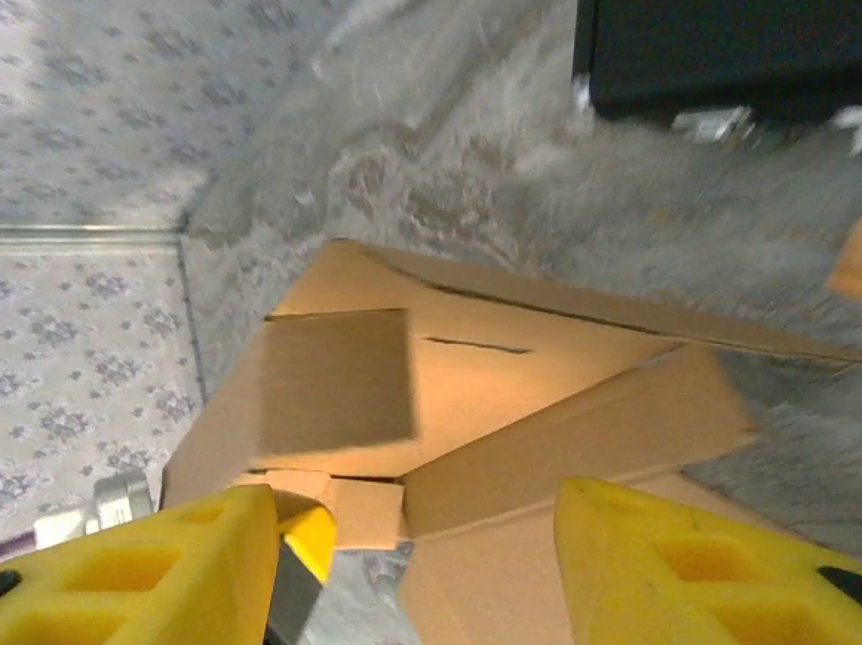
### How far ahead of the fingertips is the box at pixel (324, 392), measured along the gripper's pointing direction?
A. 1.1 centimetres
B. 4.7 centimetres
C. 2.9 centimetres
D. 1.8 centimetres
B

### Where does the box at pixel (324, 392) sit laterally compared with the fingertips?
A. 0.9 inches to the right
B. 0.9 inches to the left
B

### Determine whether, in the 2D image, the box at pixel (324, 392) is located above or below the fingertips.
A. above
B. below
A

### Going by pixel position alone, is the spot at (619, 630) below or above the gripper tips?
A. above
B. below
B

